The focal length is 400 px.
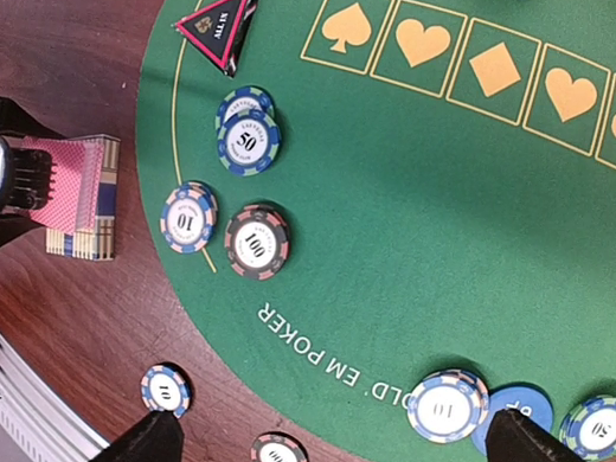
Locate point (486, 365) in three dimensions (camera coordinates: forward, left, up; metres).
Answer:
(0.197, -0.097, -0.074)

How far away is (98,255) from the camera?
26.6 cm

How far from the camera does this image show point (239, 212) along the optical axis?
23.3cm

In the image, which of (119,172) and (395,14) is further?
(119,172)

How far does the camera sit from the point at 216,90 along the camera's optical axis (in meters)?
0.247

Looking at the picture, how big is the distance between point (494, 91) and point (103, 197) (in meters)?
0.266

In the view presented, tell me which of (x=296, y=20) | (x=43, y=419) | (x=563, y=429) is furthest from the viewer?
(x=43, y=419)

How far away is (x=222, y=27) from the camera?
0.235 metres

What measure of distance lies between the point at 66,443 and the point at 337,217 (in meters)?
0.348

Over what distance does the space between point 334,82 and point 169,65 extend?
0.125m

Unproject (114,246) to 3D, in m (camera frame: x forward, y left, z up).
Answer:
(0.279, 0.146, -0.012)

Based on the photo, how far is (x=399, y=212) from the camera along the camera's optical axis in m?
0.212

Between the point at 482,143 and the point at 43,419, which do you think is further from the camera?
the point at 43,419

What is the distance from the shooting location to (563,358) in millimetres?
183

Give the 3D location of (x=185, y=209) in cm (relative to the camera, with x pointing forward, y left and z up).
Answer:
(24.3, 7.6, 1.3)

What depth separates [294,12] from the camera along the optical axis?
0.754 ft

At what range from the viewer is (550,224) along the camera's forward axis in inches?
7.33

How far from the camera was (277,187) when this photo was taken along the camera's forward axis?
234mm

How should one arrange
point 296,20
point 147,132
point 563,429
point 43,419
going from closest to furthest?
1. point 563,429
2. point 296,20
3. point 147,132
4. point 43,419

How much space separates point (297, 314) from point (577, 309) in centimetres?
16.0

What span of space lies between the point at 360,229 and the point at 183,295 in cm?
12.6

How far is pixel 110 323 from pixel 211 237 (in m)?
0.125

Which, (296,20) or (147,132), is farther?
(147,132)
